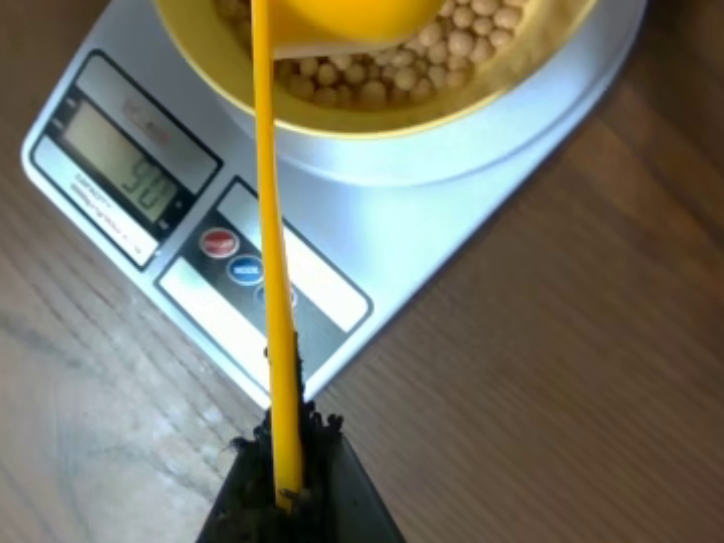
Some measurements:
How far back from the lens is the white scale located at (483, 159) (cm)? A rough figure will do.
20 cm.
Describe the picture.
A gripper holds a yellow-orange spoon over a yellow bowl of small round beige balls, which sits on a digital kitchen scale.
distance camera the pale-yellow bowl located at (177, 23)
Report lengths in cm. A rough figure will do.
16 cm.
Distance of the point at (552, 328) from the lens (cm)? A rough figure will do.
24 cm.
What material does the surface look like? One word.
Wood
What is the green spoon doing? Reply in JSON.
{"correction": "The spoon is yellow-orange, not green.", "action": "It is held over a bowl of small round beige balls."}
